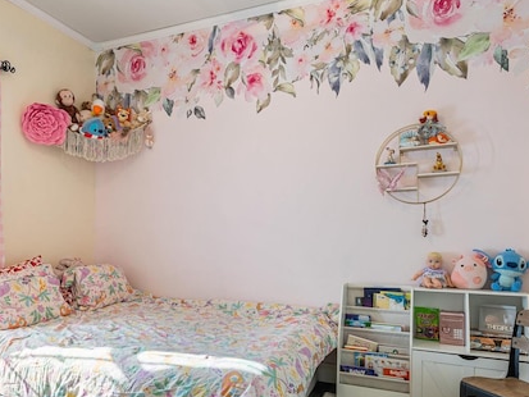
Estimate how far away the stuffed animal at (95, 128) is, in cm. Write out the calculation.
Opposite edges: (79, 129), (107, 129)
True span ≈ 23.4 cm
Apparent span = 107 - 79 = 28 px
Focal length ≈ 400 px
Depth = focal length × true span / apparent span = 400 × 23.4 / 28 = 334.3 cm
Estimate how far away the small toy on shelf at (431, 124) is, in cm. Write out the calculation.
Opposite edges: (433, 110), (433, 144)
True span ≈ 22.6 cm
Apparent span = 144 - 110 = 34 px
Depth = focal length × true span / apparent span = 400 × 22.6 / 34 = 265.9 cm
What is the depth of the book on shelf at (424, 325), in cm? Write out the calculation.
Opposite edges: (426, 306), (426, 340)
True span ≈ 22.1 cm
Apparent span = 340 - 306 = 34 px
Depth = focal length × true span / apparent span = 400 × 22.1 / 34 = 260.0 cm
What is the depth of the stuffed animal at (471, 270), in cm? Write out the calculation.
Opposite edges: (450, 273), (488, 273)
True span ≈ 23.9 cm
Apparent span = 488 - 450 = 38 px
Depth = focal length × true span / apparent span = 400 × 23.9 / 38 = 251.6 cm
